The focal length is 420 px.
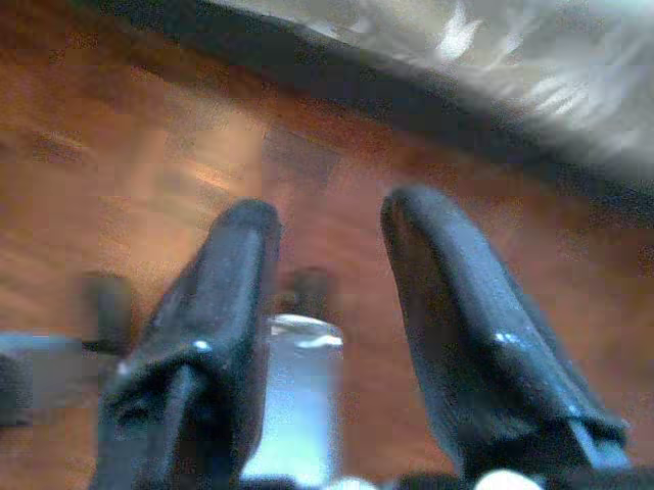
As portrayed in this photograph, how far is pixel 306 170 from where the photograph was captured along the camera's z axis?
679mm

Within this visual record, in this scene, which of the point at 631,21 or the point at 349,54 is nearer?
the point at 631,21

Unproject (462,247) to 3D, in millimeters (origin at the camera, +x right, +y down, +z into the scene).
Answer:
(22, 1, 67)

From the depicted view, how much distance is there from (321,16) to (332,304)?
42.9 centimetres

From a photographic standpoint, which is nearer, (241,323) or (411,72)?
(241,323)

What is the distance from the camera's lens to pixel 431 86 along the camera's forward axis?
439mm

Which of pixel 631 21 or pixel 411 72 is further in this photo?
pixel 411 72

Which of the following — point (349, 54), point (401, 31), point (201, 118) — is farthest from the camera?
point (201, 118)

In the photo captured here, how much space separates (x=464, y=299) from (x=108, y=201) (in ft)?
2.380

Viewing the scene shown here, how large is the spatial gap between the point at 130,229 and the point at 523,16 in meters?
0.616

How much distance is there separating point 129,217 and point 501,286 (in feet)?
2.324

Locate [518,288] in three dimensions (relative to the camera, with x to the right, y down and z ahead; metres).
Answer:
(0.030, 0.008, 0.063)

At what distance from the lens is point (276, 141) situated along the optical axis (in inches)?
26.66

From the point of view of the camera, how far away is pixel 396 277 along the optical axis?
9.7 centimetres

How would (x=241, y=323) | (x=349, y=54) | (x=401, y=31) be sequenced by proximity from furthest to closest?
(x=349, y=54) → (x=401, y=31) → (x=241, y=323)

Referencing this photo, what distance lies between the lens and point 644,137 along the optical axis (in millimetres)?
409

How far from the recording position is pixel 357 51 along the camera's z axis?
431 millimetres

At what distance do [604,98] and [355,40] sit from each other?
242 millimetres

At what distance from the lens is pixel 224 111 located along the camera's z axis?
26.58 inches

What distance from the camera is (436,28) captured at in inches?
14.11

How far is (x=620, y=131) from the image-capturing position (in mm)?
412

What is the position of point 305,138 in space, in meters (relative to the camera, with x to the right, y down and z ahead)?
(-0.033, -0.166, 0.677)

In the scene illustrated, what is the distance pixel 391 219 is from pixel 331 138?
0.599 m
